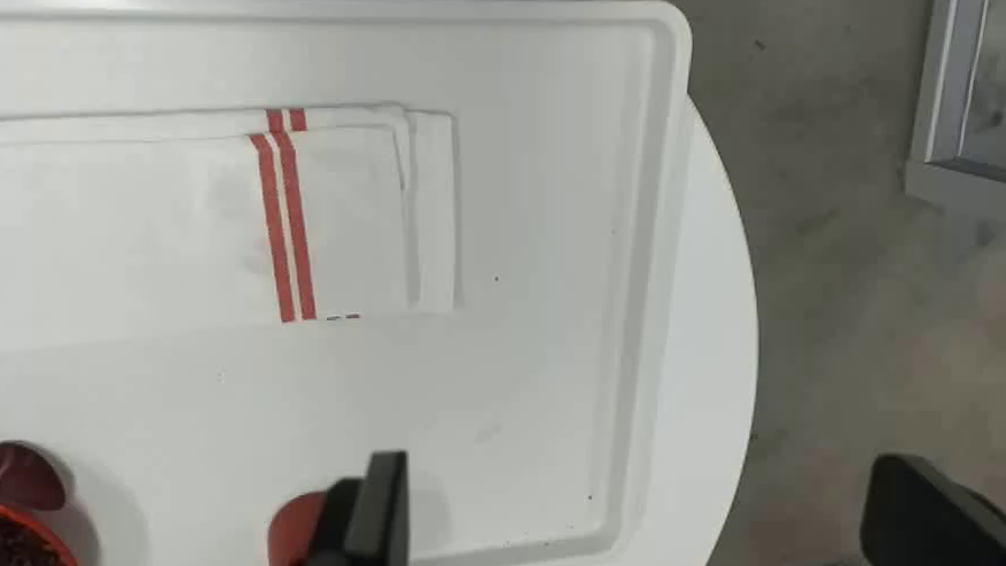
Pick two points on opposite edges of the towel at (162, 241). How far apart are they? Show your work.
Real size ~ 14.0 cm
Edge pixels: (157, 113), (167, 334)
Size in the image = sqrt((167 - 157)**2 + (334 - 113)**2) = 221 px
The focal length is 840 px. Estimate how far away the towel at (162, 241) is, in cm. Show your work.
Depth = focal length * real size / size in the image = 840 * 14.0 / 221 = 53.2 cm
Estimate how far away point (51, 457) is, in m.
0.574
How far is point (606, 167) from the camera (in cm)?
60.7
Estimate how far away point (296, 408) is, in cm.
60.7
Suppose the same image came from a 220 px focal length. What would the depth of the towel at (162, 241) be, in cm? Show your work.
Depth = focal length * real size / size in the image = 220 * 14.0 / 221 = 13.9 cm
